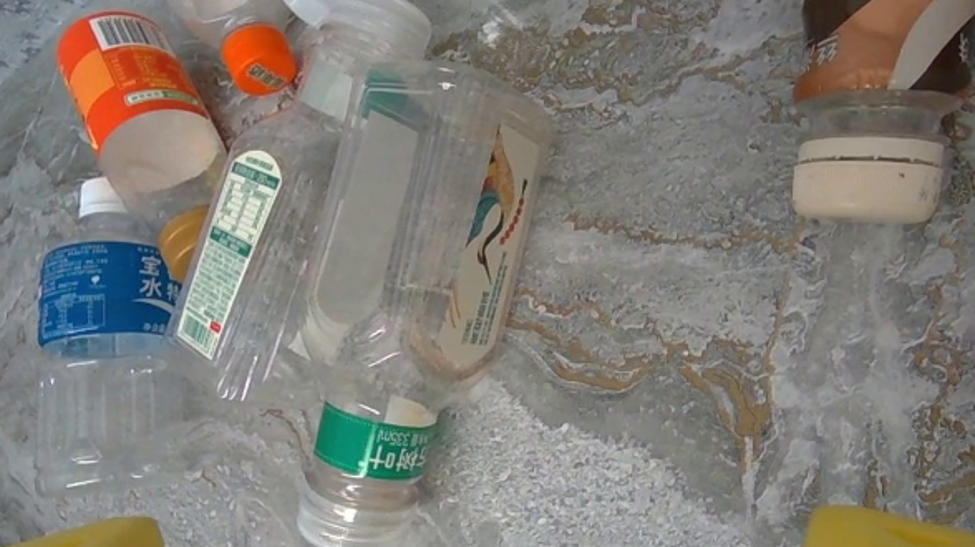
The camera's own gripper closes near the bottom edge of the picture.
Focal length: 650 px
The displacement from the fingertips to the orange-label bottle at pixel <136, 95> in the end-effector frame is 163 mm left, 28 mm up and 251 mm forward.
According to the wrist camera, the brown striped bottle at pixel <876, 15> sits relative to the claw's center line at 68 mm up.
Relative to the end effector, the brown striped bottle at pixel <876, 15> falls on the right.
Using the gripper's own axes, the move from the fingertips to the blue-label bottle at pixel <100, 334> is 177 mm left, 72 mm down and 197 mm forward.
